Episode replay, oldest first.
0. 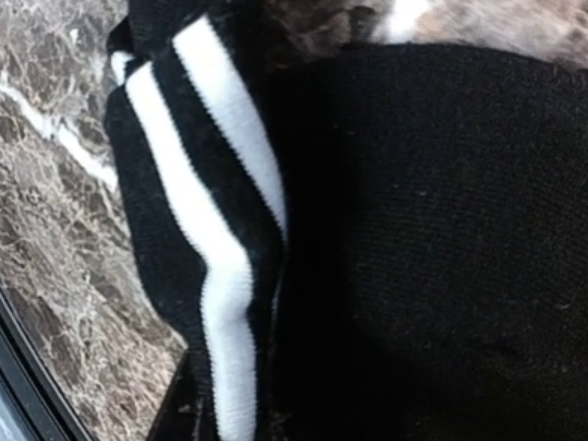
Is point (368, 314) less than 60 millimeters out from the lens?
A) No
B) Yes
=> A)
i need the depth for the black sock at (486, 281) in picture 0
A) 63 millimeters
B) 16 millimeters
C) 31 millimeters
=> A)
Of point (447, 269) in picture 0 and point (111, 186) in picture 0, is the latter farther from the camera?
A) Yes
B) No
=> A)
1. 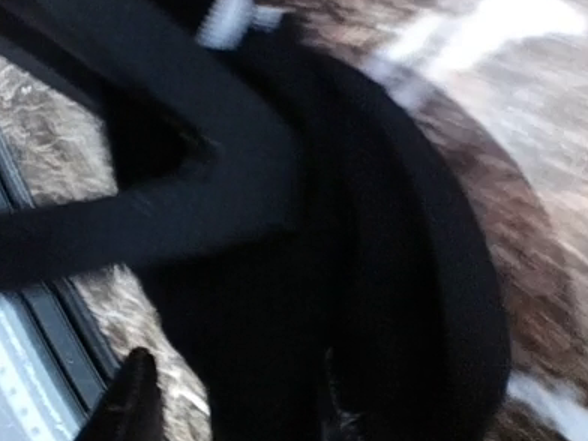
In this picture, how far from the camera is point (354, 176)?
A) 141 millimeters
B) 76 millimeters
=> B)
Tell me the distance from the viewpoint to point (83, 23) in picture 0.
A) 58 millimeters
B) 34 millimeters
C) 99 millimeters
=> C)
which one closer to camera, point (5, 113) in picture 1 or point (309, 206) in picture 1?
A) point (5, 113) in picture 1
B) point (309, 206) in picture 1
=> B)
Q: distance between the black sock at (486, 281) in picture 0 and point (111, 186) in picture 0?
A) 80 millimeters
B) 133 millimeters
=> A)
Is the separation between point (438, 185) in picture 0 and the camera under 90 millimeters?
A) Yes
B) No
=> A)
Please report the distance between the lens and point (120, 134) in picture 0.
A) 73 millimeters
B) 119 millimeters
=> A)
